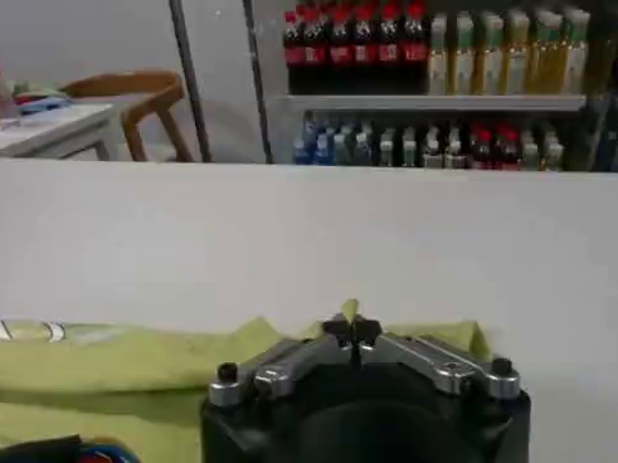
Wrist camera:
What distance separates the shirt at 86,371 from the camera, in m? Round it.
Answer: 0.32 m
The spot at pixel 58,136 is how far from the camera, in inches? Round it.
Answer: 39 in
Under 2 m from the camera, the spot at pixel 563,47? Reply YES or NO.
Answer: YES
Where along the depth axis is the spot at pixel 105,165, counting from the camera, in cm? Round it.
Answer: 71 cm
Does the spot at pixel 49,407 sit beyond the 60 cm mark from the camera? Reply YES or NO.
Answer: NO
